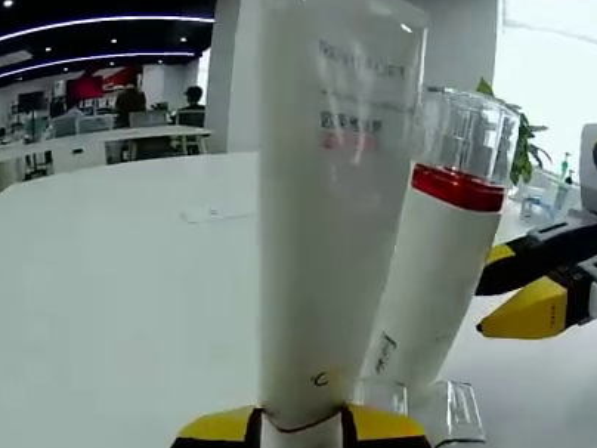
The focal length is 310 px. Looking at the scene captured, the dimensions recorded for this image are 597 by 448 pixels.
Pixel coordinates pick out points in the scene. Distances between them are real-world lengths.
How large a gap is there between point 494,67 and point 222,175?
209.9cm

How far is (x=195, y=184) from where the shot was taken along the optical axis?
58.3 centimetres

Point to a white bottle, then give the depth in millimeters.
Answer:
(435,275), 129 millimeters

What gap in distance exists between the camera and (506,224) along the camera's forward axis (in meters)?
0.592

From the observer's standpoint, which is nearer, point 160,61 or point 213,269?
point 213,269

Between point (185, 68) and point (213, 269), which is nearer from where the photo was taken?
point (213, 269)

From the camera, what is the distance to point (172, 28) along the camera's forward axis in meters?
4.383

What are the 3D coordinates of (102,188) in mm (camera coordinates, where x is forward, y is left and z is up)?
(537, 391, 83)

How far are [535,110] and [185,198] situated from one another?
222.1 centimetres

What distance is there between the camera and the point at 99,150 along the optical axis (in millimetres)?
1733

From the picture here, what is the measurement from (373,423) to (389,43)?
11.5 cm

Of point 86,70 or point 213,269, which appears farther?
point 86,70

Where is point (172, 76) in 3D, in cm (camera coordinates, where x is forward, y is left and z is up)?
(482.7, 221.7, 271.0)

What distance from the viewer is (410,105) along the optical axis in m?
0.084

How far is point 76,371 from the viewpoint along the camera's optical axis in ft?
0.466

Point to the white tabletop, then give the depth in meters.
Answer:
(61,305), 0.198 meters

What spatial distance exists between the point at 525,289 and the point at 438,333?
53mm

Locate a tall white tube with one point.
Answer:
(330, 201)

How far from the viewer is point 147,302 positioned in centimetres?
22.2

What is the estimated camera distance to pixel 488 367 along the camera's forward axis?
0.595 ft
